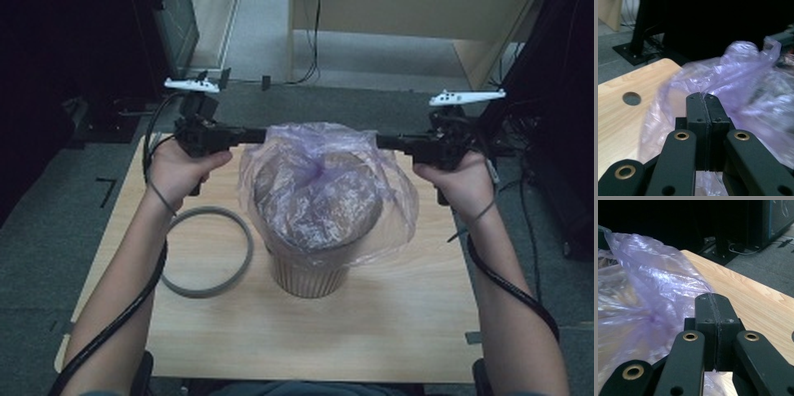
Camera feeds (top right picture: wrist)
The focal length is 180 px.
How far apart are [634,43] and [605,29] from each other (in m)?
0.491

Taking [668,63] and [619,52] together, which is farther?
[619,52]

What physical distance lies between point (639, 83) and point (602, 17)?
5.958ft

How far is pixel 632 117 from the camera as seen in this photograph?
42.6 centimetres

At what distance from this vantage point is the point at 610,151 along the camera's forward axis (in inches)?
13.74

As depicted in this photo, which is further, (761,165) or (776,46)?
(776,46)

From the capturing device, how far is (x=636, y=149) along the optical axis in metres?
0.374

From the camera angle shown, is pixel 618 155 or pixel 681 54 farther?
pixel 681 54

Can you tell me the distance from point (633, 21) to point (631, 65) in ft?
2.488

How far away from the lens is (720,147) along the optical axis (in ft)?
0.264

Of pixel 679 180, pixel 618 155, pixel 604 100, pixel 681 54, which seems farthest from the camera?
pixel 681 54

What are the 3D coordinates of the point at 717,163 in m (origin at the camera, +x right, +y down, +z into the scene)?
(0.010, 0.030, 0.082)

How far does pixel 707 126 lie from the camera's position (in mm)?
78

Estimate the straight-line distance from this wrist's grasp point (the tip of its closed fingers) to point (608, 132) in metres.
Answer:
0.332

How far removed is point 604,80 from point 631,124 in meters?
1.092

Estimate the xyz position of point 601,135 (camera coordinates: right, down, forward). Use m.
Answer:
(-0.200, 0.081, 0.363)

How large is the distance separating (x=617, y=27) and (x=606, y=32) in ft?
0.452

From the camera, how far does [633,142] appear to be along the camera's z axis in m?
0.382

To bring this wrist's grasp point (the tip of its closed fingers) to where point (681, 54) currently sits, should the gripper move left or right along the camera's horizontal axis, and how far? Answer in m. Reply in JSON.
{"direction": "left", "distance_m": 0.131}

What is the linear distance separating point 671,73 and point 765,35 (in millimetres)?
789

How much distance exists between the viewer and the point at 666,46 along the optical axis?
162.0 centimetres

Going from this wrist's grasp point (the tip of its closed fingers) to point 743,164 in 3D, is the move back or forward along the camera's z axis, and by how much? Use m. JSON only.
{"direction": "back", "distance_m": 0.058}

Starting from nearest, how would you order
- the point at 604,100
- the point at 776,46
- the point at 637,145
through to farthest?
the point at 776,46, the point at 637,145, the point at 604,100

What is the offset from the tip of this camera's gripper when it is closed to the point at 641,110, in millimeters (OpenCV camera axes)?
(-145, 25, 334)

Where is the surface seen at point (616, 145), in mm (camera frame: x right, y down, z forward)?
(-168, 101, 362)

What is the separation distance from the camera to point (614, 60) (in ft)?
5.034

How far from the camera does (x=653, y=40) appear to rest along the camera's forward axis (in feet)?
5.535
